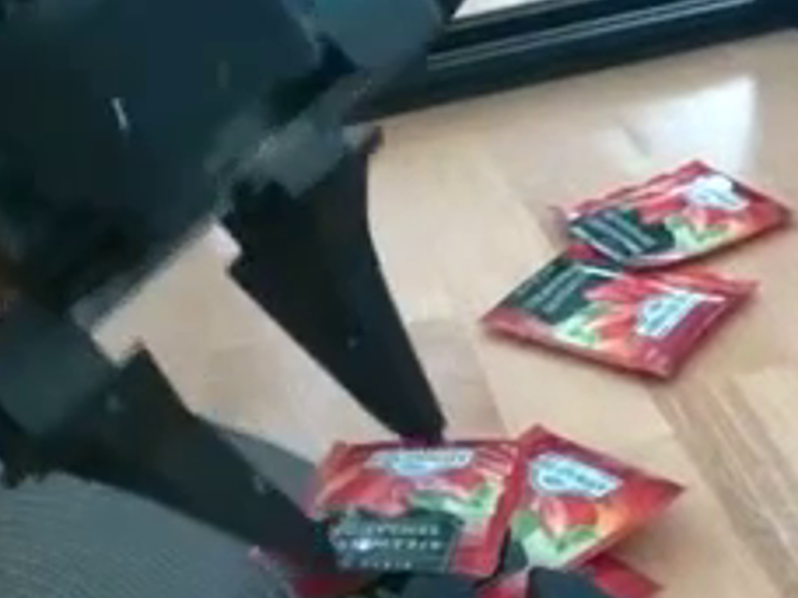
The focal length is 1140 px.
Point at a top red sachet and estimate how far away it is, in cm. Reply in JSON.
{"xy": [687, 215], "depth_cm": 44.1}
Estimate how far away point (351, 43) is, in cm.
25.2
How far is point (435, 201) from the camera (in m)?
0.499
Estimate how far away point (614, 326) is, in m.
0.387
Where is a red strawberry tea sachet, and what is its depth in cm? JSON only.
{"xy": [593, 309], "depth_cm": 40.0}
